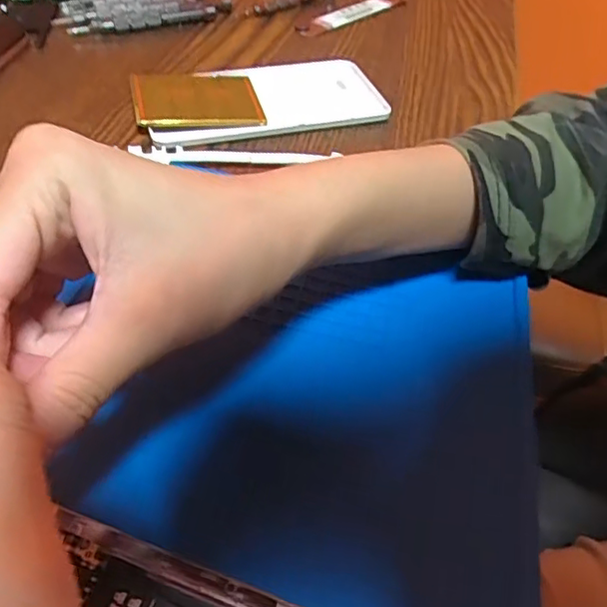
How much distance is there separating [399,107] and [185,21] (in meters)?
0.179

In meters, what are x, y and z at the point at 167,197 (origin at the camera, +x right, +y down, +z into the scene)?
(-0.039, -0.030, 0.172)

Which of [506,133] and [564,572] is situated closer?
[506,133]

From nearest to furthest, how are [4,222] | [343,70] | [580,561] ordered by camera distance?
[4,222], [343,70], [580,561]

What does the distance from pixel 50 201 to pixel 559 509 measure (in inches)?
21.01

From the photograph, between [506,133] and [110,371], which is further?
[506,133]

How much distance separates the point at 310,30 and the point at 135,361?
1.203ft

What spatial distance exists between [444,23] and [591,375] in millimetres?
339

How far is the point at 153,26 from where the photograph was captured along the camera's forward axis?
17.08 inches

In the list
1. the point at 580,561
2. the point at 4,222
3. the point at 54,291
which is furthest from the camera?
the point at 580,561

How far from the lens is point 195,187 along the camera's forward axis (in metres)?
0.180

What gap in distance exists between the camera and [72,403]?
15.2 centimetres

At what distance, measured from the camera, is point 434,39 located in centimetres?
45.6

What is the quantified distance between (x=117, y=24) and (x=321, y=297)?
0.962 ft

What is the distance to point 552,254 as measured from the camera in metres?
0.264

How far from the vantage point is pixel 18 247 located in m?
0.152

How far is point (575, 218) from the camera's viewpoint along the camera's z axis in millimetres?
260

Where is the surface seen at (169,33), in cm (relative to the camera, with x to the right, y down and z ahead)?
(-9.6, -19.4, 43.3)

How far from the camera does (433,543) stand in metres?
0.201

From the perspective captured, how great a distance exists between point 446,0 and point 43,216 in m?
0.470

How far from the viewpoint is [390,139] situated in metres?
0.359

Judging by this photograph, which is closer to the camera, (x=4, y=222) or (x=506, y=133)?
(x=4, y=222)

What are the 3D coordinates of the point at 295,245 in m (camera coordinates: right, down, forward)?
(-0.003, -0.018, 0.187)
